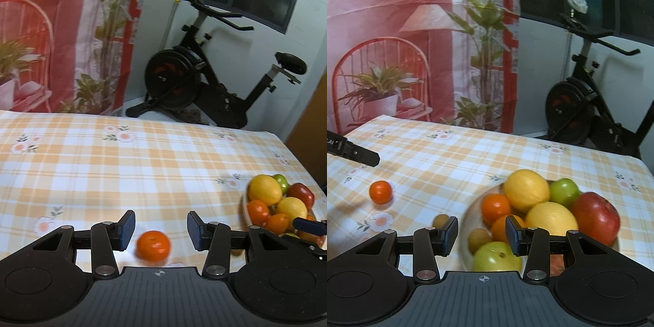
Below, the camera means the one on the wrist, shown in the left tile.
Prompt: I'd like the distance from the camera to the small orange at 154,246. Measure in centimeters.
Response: 19.0 cm

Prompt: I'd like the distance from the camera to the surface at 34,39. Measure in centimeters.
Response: 34.9 cm

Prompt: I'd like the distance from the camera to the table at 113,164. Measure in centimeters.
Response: 30.8 cm

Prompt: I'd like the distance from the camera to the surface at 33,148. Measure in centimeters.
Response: 28.6 cm

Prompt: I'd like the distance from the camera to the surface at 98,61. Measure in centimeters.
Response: 67.1 cm

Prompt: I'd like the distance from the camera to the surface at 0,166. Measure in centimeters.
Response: 23.4 cm

